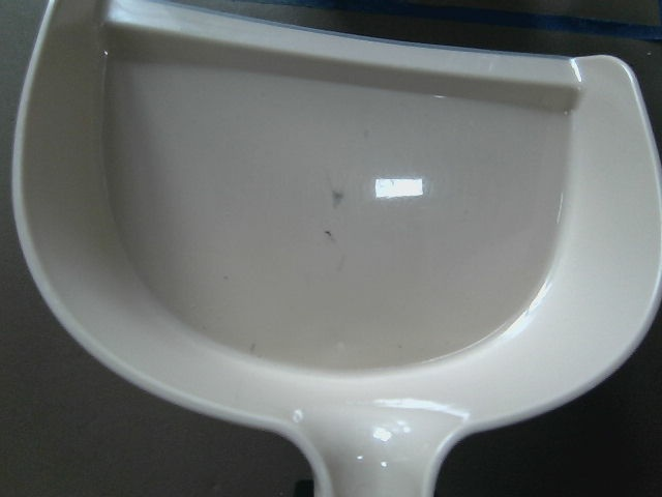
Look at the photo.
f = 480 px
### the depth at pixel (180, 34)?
23.6cm.

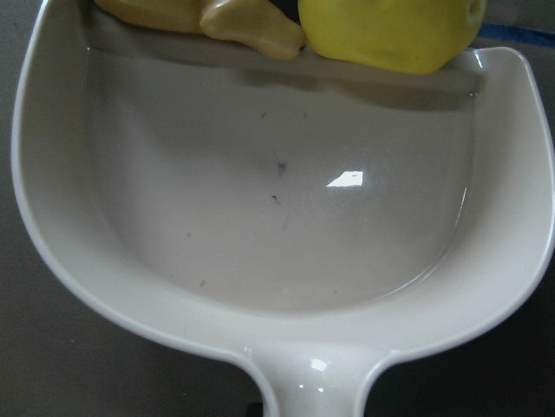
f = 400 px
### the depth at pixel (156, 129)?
20.9cm.

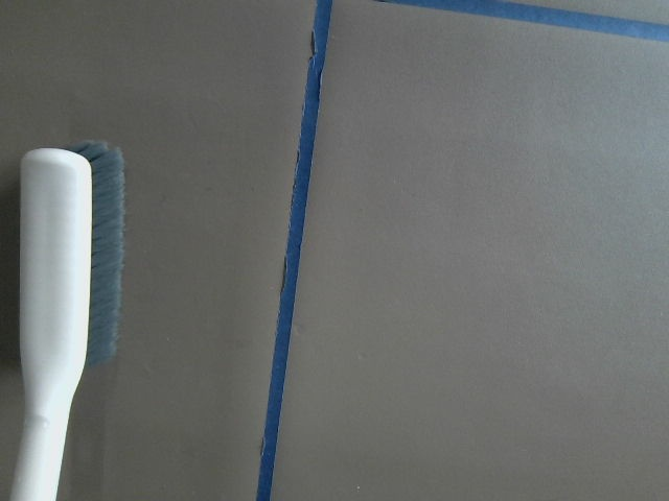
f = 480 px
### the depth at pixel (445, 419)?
35.1cm.

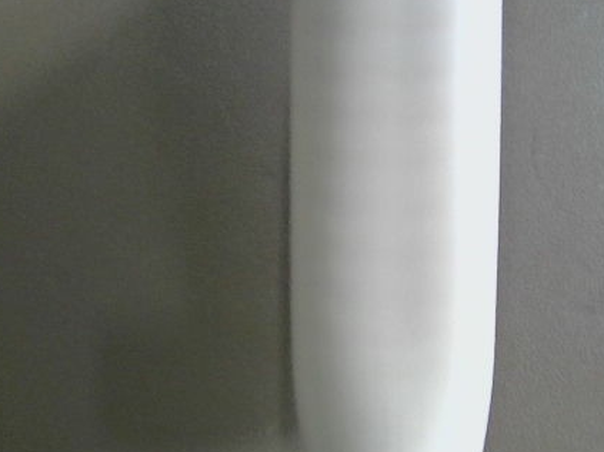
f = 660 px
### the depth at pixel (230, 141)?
19.5cm.

